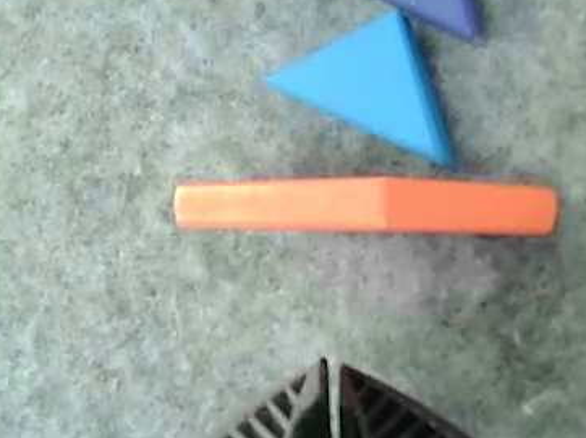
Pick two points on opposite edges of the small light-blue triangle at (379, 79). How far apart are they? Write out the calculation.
Actual size ≈ 2.6 cm
Edges: (358, 127), (407, 19)
Size in the image = √((407 - 358)² + (127 - 19)²) = 119 px
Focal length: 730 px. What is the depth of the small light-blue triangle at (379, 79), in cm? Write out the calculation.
Distance = focal length × actual size / size in the image = 730 × 2.6 / 119 = 15.9 cm
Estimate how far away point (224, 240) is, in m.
0.188
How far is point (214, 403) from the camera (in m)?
0.188
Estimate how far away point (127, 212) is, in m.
0.200
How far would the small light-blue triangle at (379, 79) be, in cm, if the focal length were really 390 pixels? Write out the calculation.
Distance = focal length × actual size / size in the image = 390 × 2.6 / 119 = 8.5 cm
